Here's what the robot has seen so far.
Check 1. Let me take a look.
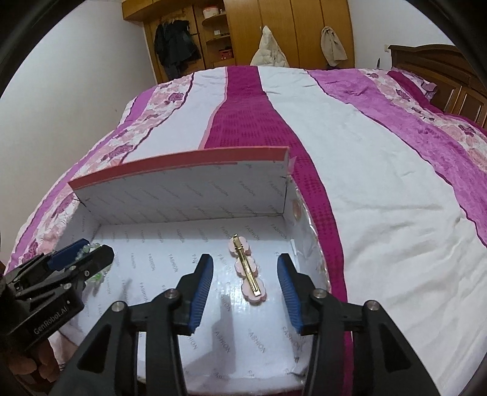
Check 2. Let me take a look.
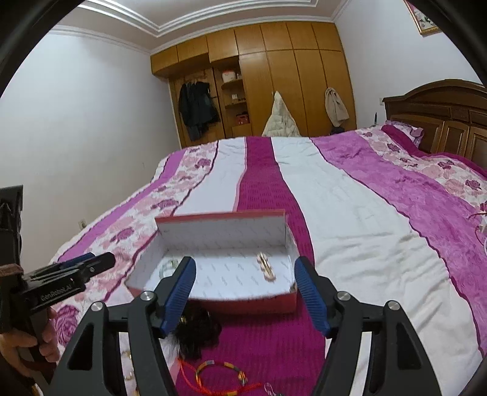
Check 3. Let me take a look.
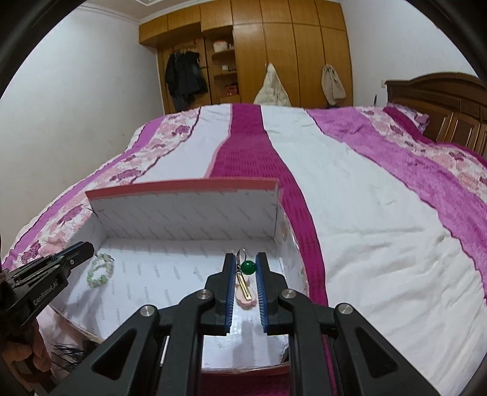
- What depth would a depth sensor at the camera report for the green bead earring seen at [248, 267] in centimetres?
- Approx. 11.7 centimetres.
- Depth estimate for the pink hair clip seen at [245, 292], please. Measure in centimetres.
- Approx. 16.2 centimetres.
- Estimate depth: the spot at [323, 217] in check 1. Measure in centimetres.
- Approx. 18.1 centimetres.
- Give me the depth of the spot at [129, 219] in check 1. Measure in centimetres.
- Approx. 21.3 centimetres.
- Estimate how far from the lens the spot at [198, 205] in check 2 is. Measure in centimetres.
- Approx. 61.3 centimetres.
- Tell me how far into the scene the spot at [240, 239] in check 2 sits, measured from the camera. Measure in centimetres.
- Approx. 37.3 centimetres.
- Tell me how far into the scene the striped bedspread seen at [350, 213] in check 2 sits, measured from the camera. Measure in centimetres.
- Approx. 41.9 centimetres.
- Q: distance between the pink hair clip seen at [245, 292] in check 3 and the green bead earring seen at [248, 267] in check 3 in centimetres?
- Approx. 5.9 centimetres.
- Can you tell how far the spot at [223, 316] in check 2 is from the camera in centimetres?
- Approx. 23.7 centimetres.
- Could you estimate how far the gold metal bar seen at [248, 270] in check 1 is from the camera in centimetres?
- Approx. 14.9 centimetres.
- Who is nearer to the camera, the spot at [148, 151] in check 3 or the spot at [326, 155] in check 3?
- The spot at [326, 155] in check 3.
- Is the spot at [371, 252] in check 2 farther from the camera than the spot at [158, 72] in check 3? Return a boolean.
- False
